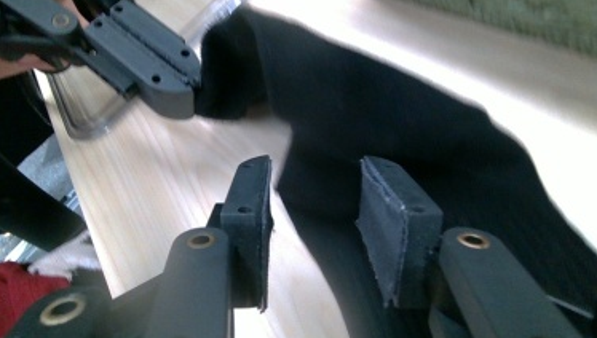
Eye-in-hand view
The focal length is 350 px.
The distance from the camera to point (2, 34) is 10.7 cm.
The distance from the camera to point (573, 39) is 12.2 cm.
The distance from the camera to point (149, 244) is 16.6 cm.
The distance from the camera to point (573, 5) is 11.4 cm.
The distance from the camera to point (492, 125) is 11.1 cm.
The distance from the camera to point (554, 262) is 8.4 cm.
